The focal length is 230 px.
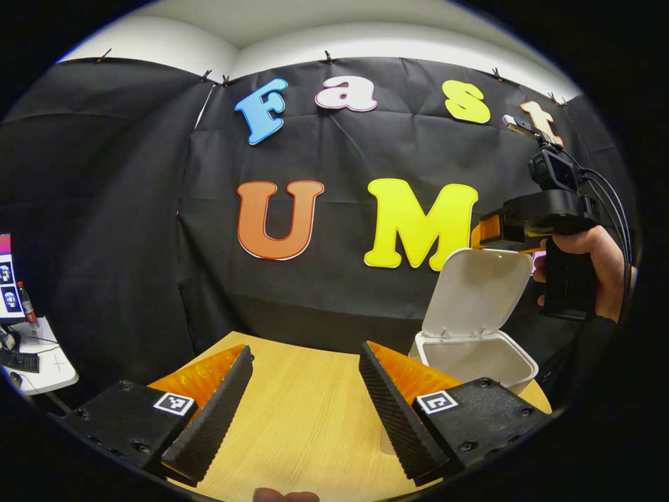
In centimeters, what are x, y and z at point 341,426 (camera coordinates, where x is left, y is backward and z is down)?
(-3.2, -38.1, 45.9)

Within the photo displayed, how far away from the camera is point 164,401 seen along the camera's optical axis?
1.89 inches

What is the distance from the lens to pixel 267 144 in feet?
2.198

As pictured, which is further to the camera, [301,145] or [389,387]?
[301,145]

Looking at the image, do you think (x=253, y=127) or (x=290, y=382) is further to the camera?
(x=253, y=127)

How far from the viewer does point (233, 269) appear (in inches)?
28.50

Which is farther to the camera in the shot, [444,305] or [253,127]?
[253,127]

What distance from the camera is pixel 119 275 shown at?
0.510 m

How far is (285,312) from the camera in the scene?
72.5 cm

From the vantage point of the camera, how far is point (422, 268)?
0.670 meters

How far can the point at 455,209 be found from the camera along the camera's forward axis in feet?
2.056

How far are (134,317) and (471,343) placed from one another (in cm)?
99.1

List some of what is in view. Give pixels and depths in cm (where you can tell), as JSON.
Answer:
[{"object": "wooden table", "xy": [297, 420], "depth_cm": 39.1}, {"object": "white desktop bin", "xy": [474, 357], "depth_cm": 32.0}, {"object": "side desk", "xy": [45, 363]}]

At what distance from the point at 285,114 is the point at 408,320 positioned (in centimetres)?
89.4

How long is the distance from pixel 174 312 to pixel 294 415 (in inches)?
25.53

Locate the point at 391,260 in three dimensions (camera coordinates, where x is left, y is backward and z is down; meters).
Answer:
(-0.173, -0.669, 0.033)

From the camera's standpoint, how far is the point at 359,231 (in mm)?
676

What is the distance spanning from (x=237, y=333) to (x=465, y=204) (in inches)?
37.17
